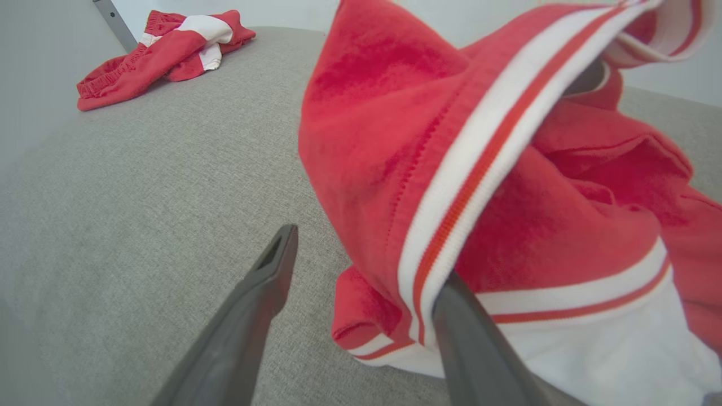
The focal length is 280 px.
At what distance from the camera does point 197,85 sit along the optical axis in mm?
315

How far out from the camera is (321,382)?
0.129 metres

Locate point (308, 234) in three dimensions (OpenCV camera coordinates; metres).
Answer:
(-0.032, 0.006, 0.170)

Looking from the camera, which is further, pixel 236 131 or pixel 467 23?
pixel 467 23

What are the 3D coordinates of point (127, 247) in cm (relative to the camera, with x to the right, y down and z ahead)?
(-17.1, 1.7, 19.7)

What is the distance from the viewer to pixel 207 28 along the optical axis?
33.3 cm

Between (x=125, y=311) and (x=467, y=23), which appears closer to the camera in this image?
(x=125, y=311)

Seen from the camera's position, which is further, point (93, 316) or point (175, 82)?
point (175, 82)

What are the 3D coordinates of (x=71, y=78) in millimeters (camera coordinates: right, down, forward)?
(-842, -428, 748)

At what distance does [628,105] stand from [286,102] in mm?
290

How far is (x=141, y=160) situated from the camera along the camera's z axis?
24.7 centimetres

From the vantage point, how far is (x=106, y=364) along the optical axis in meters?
0.159

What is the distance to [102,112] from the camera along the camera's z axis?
1.084 feet

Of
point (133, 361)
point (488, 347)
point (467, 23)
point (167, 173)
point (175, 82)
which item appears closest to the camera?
point (488, 347)

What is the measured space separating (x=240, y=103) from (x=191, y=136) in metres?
0.057

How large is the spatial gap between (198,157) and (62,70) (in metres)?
0.949

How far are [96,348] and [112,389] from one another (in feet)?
0.109

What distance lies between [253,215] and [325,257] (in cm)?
6.4

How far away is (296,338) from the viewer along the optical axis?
0.141m

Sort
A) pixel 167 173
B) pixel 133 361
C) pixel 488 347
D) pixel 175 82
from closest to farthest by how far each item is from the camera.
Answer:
pixel 488 347, pixel 133 361, pixel 167 173, pixel 175 82

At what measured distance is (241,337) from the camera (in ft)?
0.218

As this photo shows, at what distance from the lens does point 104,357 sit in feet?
0.530

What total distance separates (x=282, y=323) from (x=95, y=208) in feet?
0.708
